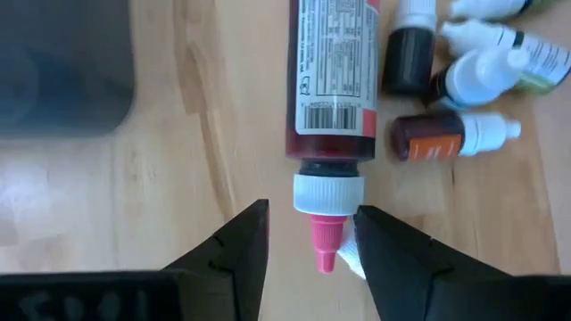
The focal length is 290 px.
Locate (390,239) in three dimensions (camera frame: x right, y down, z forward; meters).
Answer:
(0.027, 0.020, 0.077)

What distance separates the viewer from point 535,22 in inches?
5.19

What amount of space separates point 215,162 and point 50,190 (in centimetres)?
8.9

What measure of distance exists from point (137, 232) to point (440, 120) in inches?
6.04

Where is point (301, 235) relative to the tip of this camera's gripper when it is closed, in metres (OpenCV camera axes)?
(-0.004, 0.017, 0.034)

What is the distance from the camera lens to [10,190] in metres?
0.153

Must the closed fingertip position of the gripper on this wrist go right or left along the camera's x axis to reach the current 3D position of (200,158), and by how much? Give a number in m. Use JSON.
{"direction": "left", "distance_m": 0.055}

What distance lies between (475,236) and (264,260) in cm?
10.9

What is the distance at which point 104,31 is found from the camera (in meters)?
0.134

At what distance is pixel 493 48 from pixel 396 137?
0.155 ft

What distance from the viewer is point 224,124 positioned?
0.148m

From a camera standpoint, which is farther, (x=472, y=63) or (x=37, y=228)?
(x=37, y=228)

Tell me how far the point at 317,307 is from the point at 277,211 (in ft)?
0.168

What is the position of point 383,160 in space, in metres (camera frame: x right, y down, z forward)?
(0.047, -0.001, 0.141)

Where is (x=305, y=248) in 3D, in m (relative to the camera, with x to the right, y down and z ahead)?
(0.009, 0.042, 0.143)

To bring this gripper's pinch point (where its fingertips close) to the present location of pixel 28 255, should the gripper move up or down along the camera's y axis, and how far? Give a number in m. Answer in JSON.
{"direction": "down", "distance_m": 0.030}

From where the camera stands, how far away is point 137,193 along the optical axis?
0.149m

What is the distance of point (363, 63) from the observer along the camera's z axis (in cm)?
10.3

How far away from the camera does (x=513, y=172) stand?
0.138 metres

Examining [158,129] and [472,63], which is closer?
[472,63]

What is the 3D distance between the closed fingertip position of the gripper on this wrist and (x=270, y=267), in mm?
51

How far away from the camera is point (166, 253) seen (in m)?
0.147

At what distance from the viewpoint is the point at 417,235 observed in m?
0.077

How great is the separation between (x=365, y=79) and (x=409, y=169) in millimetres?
59

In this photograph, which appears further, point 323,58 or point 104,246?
point 104,246
